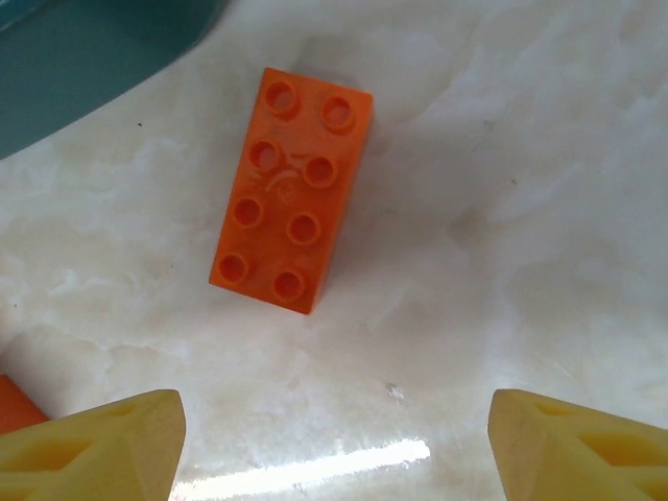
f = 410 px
Which is closer to the camera if you compare the point at 41,43 and the point at 508,209? Format: JSON

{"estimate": "point at 41,43"}

i need the depth for the orange brick at pixel 292,190
[cm] Format: JSON

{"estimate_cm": 11.0}

Where along the depth axis is the point at 429,339, counting from the camera (cm)? Format: JSON

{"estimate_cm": 13.1}

Does the point at 184,359 appear closer to the camera than the point at 276,106 in this picture? Format: JSON

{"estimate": false}

Determine whether the point at 549,54 is positioned at a distance of less than 22 cm from the camera. Format: JSON

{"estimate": true}

Report the depth value at the point at 576,285. [cm] Format: JSON

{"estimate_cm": 12.4}

The point at 429,339 and the orange brick at pixel 292,190: distance (cm)? Format: JSON

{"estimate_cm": 6.4}

